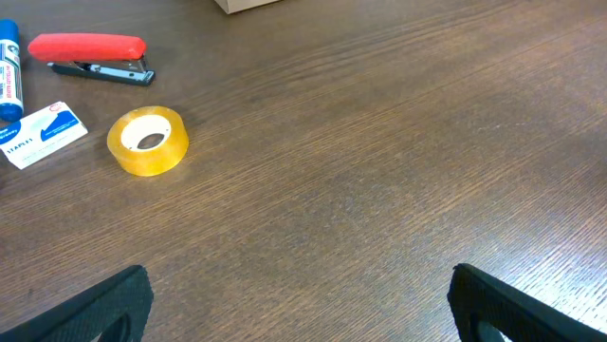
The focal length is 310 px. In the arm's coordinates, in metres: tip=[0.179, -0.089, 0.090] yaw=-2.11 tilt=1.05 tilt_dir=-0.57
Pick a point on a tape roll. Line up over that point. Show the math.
Tape roll: pixel (146, 151)
Where the gripper would land: (291, 327)
Offset right in the image: about -0.108 m
Offset up in the image: about 0.108 m
Image right, in the arm's axes = (cos(yaw), sin(yaw)) = (cos(-2.11), sin(-2.11)) = (-0.513, -0.858)
Image up, in the arm's axes = (-sin(yaw), cos(yaw)) = (0.858, -0.513)
Move = offset right * image right + offset up * image up = -0.108 * (-0.513, -0.858) + 0.108 * (0.858, -0.513) = (0.148, 0.037) m
Goal = tip + move = (0.179, -0.089) + (0.148, 0.037) = (0.327, -0.052) m
Length of the move = sqrt(0.148^2 + 0.037^2) = 0.153 m
Lined up before the move (within 0.02 m)? 0.153 >= 0.02, so no
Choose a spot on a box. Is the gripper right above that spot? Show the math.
Box: pixel (49, 128)
Where the gripper would land: (291, 327)
Offset right in the image: about -0.188 m
Offset up in the image: about 0.129 m
Image right, in the arm's axes = (cos(yaw), sin(yaw)) = (cos(-2.11), sin(-2.11)) = (-0.513, -0.858)
Image up, in the arm's axes = (-sin(yaw), cos(yaw)) = (0.858, -0.513)
Move = offset right * image right + offset up * image up = -0.188 * (-0.513, -0.858) + 0.129 * (0.858, -0.513) = (0.207, 0.095) m
Goal = tip + move = (0.179, -0.089) + (0.207, 0.095) = (0.386, 0.006) m
Length of the move = sqrt(0.207^2 + 0.095^2) = 0.228 m
Lined up (within 0.02 m)? 0.228 >= 0.02, so no
